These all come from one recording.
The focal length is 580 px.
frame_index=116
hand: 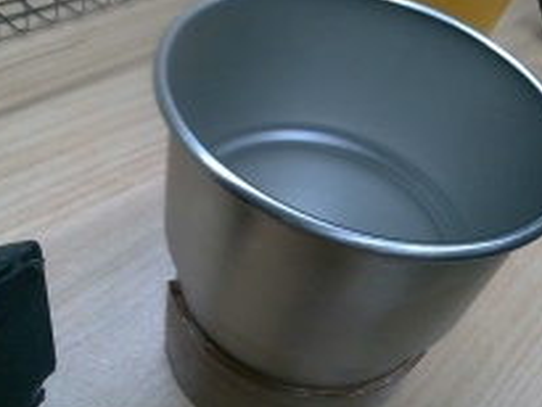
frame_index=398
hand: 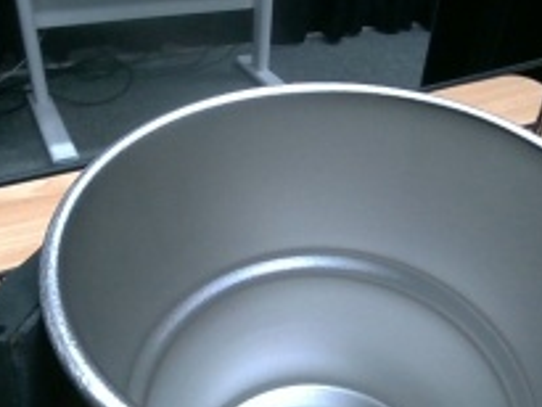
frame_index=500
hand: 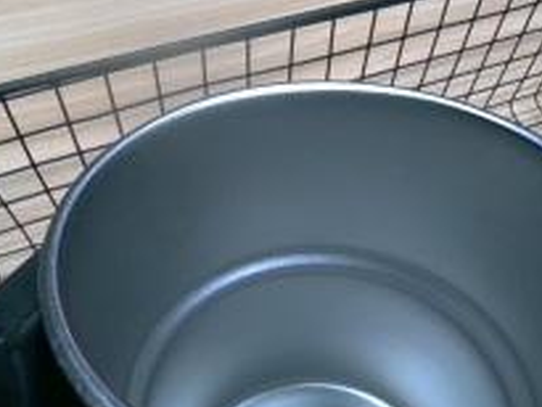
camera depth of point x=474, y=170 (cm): 8.9
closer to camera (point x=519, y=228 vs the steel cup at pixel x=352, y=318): point x=519, y=228
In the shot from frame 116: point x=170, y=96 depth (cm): 9.4
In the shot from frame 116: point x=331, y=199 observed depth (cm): 14.5
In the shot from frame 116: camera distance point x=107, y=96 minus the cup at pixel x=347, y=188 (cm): 7.7
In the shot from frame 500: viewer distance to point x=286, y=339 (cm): 11.2
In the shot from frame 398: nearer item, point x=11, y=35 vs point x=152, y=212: point x=152, y=212
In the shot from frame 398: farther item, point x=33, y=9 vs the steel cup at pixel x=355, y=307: point x=33, y=9
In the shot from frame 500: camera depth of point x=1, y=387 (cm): 6.3
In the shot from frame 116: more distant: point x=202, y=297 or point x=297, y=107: point x=297, y=107
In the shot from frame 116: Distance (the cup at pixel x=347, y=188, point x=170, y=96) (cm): 6.6
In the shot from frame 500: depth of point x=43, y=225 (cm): 20.1
